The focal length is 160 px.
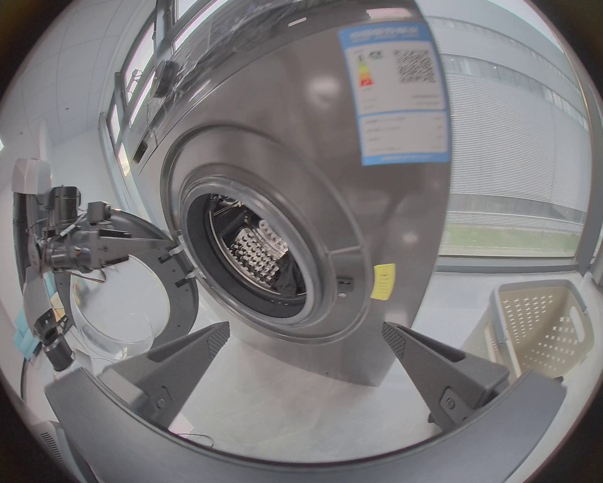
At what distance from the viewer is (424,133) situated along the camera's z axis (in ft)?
0.277

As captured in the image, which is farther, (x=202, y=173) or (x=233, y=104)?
(x=202, y=173)

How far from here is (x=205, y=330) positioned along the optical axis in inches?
2.98

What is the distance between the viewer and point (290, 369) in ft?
1.580

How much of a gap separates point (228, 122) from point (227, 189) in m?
0.079

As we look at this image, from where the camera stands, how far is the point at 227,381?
1.505 feet

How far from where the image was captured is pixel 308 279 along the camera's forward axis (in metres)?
0.213

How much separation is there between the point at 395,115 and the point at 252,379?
739 mm

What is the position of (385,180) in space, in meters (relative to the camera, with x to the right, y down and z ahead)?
(0.064, -0.047, 0.114)

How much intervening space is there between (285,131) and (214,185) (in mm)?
126

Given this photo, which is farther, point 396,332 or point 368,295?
point 368,295

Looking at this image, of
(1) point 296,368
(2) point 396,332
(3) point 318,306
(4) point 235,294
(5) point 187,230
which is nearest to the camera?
(2) point 396,332

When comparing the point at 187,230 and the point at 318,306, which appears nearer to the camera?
the point at 318,306

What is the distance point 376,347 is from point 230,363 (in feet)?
1.953

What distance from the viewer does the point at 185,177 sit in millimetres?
222

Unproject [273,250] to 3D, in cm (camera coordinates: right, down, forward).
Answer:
(-11.6, 3.7, 64.2)

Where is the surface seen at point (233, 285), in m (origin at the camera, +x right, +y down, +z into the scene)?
(-0.184, 0.120, 0.410)

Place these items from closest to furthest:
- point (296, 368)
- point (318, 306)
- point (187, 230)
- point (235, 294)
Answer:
point (318, 306) → point (187, 230) → point (235, 294) → point (296, 368)

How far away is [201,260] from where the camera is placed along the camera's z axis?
1.163ft

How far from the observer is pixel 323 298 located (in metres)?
0.229

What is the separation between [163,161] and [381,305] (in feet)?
1.326

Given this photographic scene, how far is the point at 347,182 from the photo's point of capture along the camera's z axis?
12.8 cm

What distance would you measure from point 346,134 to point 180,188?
0.287m
